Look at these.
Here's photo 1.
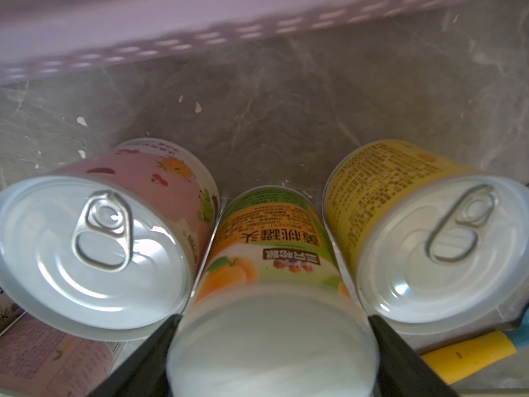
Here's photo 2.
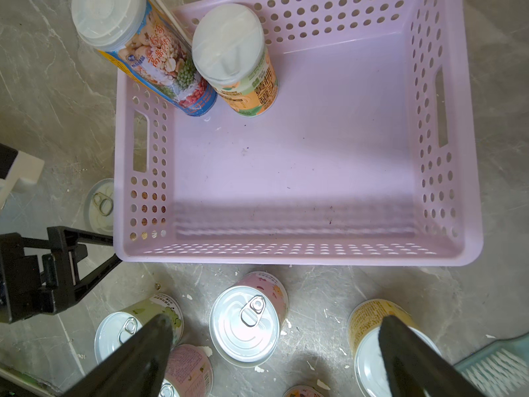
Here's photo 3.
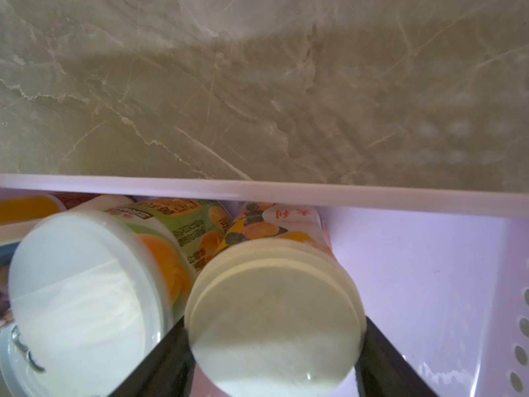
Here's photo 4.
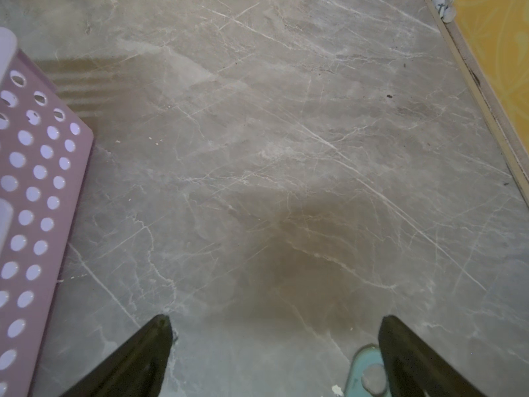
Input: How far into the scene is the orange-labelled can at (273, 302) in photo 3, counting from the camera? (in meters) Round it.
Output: 0.07 metres
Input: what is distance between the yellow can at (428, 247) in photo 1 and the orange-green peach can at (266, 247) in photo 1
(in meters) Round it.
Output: 0.07 metres
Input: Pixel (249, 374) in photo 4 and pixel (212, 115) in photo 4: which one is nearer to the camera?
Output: Pixel (249, 374) in photo 4
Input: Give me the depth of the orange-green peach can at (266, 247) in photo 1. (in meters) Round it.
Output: 0.09 metres
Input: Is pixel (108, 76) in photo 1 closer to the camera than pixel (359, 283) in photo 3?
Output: Yes
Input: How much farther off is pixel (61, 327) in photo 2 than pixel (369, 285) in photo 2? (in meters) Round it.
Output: 0.09 metres
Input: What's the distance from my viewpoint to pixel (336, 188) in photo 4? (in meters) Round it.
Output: 0.19 metres
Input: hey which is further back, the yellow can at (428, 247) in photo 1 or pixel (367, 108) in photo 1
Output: Pixel (367, 108) in photo 1
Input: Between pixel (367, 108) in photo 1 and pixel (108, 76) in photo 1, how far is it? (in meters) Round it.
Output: 0.14 metres
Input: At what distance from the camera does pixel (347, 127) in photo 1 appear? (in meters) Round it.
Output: 0.13 metres
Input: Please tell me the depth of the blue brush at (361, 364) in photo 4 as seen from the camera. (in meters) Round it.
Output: 0.15 metres
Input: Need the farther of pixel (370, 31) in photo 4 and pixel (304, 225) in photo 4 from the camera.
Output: Pixel (370, 31) in photo 4
